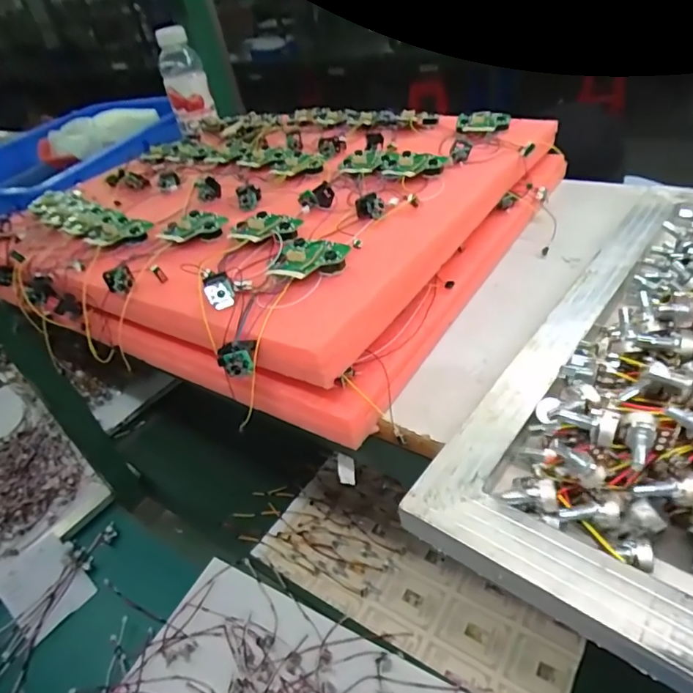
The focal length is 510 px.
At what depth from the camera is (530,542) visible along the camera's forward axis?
0.781 ft

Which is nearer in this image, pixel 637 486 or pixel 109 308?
pixel 637 486

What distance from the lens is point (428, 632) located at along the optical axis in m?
0.681

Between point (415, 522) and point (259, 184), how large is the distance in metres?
0.370

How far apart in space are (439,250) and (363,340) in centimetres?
11.3

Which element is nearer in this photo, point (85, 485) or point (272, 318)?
point (272, 318)

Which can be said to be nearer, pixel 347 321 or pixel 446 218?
pixel 347 321

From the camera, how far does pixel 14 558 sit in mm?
843

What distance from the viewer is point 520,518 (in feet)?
0.818

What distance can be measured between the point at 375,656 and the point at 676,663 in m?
0.529

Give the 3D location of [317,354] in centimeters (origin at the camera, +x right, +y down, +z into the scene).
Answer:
(-1.7, 0.5, 30.1)

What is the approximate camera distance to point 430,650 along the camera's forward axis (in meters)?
0.657

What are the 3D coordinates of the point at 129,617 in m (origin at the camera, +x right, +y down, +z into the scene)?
(-0.316, 0.393, 0.741)

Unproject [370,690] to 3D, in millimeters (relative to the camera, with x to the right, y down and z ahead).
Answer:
(29, 416, 617)

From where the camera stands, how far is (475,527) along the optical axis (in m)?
0.249

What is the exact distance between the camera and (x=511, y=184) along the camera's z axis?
483mm

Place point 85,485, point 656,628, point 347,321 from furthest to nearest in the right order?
1. point 85,485
2. point 347,321
3. point 656,628

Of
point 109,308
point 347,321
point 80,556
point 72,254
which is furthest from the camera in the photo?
point 80,556

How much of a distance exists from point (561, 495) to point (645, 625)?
0.063 meters

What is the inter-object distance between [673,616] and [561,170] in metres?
0.481

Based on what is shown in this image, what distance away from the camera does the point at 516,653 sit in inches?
25.22

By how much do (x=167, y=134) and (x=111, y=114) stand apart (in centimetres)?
8.8

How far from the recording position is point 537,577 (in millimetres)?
225
